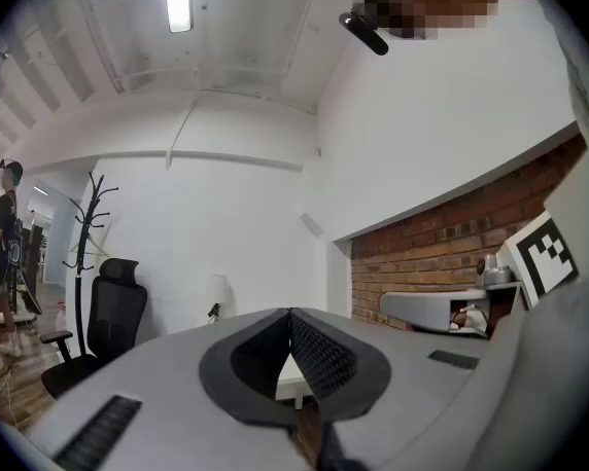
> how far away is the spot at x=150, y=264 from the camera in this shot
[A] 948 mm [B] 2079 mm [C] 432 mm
A
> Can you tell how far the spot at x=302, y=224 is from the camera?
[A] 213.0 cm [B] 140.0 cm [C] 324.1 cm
B
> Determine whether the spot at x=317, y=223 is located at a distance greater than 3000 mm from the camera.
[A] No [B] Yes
A
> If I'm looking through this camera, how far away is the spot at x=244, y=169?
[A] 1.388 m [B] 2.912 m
A
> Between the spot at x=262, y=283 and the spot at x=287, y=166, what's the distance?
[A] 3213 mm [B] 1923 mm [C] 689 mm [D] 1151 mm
D
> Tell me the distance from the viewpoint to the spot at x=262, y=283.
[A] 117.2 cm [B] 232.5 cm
A
